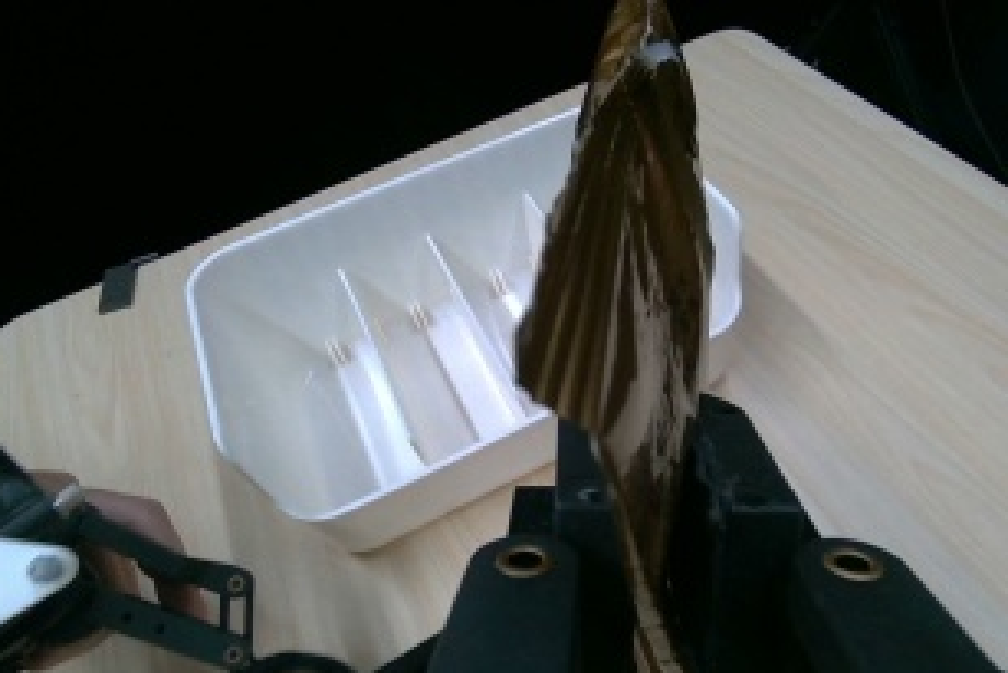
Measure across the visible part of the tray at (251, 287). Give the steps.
True span ~ 15.9 cm
Opposite edges: (361, 194), (478, 494)
Apparent span = sqrt((478 - 361)**2 + (494 - 194)**2) = 322 px
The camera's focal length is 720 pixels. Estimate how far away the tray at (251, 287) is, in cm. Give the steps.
Depth = focal length * true span / apparent span = 720 * 15.9 / 322 = 35.6 cm
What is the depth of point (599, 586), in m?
0.077
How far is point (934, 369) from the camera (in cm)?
35.5
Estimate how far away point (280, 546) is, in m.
0.346
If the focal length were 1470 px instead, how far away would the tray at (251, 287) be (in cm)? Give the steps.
Depth = focal length * true span / apparent span = 1470 * 15.9 / 322 = 72.6 cm
